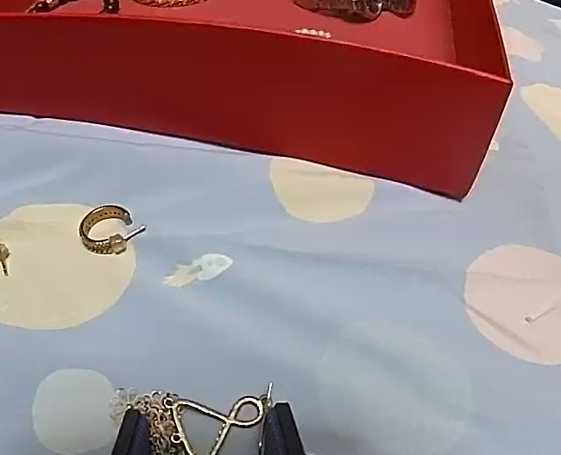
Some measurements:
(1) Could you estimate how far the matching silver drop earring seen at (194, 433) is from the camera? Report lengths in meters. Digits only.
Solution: 0.119
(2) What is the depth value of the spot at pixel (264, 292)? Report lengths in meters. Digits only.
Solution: 0.147
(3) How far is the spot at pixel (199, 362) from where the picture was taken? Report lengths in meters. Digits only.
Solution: 0.132
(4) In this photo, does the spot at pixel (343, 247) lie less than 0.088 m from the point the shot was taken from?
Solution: no
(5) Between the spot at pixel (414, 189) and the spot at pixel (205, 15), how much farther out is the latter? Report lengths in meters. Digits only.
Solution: 0.080
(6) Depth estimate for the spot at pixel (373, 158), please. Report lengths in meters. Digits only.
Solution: 0.174
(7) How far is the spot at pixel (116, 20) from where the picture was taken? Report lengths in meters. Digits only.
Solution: 0.153
